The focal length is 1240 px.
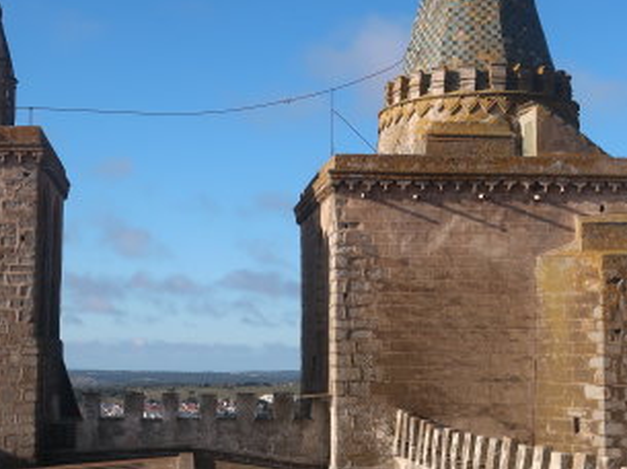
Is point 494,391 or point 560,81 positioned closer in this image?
point 494,391

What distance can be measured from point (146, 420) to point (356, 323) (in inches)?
164

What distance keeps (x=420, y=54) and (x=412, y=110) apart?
4.31 feet

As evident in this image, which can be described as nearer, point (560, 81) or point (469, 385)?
point (469, 385)

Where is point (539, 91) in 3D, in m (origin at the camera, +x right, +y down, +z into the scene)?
(4.43, -2.82, 25.12)

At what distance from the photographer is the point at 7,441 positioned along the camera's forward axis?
21.1 meters

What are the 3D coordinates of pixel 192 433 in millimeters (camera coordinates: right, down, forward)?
(-2167, 3550, 22182)

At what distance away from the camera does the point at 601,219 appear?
21.5 m

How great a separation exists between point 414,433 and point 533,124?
6.61m

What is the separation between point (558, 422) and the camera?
21.1m

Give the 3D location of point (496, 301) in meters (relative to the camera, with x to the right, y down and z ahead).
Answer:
(3.13, 1.15, 21.91)

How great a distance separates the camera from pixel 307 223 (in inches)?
1023

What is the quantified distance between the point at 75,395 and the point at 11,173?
4.77 meters

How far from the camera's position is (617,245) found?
2110 cm

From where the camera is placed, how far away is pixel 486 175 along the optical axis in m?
22.0

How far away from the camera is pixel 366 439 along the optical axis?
70.0 ft

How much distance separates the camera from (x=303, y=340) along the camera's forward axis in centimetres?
2662

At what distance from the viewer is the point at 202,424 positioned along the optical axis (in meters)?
22.2

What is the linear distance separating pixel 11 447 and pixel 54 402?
1.99 meters

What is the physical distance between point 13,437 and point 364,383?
6129 millimetres
